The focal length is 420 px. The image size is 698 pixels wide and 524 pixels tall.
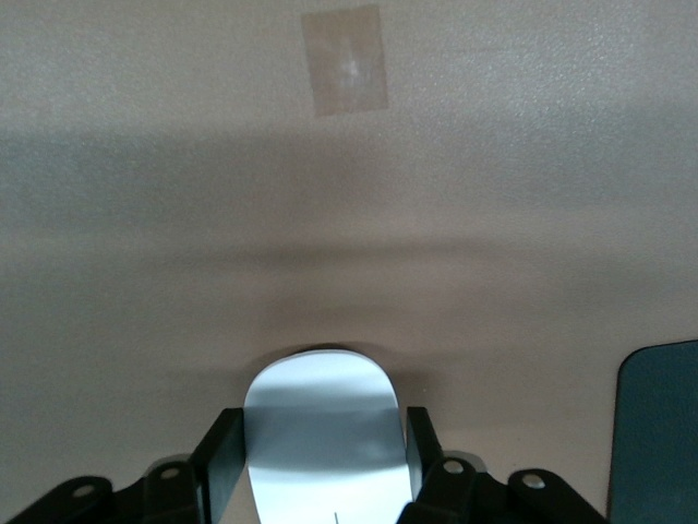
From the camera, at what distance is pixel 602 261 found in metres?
0.156

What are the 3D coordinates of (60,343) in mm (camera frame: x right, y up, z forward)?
(-109, -29, 156)

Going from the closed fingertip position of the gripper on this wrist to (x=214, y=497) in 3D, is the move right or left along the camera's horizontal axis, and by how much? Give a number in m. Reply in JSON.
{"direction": "left", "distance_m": 0.031}

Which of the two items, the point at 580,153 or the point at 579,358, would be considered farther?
the point at 579,358

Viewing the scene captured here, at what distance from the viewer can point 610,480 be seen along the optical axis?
0.611ft

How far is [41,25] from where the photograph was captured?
12.7 cm

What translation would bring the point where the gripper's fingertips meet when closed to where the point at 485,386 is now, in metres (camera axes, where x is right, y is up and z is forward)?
(0.064, 0.014, 0.005)

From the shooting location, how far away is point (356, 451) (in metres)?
0.158

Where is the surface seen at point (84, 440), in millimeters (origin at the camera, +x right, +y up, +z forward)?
(-108, -70, 168)

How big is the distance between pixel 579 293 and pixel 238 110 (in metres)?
0.139

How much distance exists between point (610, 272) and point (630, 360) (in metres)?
0.040

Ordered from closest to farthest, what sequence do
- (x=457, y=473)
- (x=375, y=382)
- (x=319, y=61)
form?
(x=457, y=473) < (x=319, y=61) < (x=375, y=382)

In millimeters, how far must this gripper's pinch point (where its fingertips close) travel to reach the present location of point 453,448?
56

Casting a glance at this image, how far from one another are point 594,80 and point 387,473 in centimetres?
15.6

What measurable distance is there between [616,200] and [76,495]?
0.186m

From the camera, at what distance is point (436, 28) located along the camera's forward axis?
132 mm

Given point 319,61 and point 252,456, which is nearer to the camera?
point 319,61

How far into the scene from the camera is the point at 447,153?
5.62 inches

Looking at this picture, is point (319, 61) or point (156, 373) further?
point (156, 373)

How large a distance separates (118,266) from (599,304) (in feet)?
0.586

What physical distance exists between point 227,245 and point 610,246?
13.9 cm

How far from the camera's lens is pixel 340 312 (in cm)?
15.8

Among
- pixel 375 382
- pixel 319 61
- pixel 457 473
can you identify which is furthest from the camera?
pixel 375 382

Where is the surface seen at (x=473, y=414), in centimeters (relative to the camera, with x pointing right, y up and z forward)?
(5.0, -6.0, 17.2)

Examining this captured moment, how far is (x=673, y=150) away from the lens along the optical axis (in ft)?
0.477

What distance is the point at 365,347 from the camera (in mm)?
162

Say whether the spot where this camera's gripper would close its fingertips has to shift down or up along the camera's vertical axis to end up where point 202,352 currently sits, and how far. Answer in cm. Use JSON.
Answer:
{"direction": "up", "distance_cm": 3.0}
